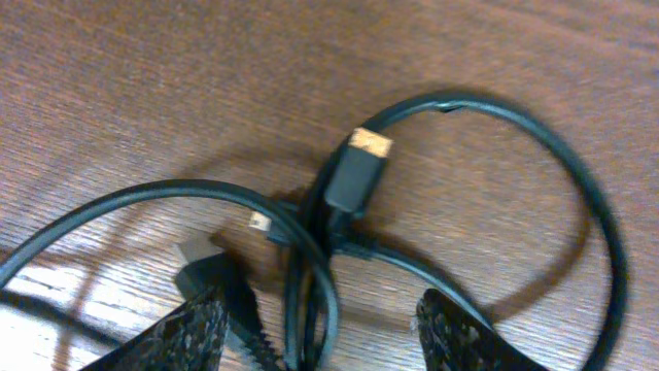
Question: Estimate the distance from the camera to pixel (x=45, y=243). Measure in inches.
Answer: 4.8 inches

Question: I'd like the distance from the camera to pixel (x=283, y=49). Measure in inches.
Answer: 4.8 inches

Question: How far into the scene is pixel (x=599, y=278), counting from the camera in inches?
Answer: 4.7 inches

Question: Work out how far pixel (x=552, y=104) is from the camera's viewpoint. Measure in inches.
Answer: 4.6 inches

Question: Compute the depth of pixel (x=315, y=290) in camera coordinates. Measure in inches.
Answer: 4.8 inches

Question: What's the as-the-crow-flies distance from pixel (x=50, y=202) to pixel (x=45, y=243) in inches?
Answer: 0.7 inches

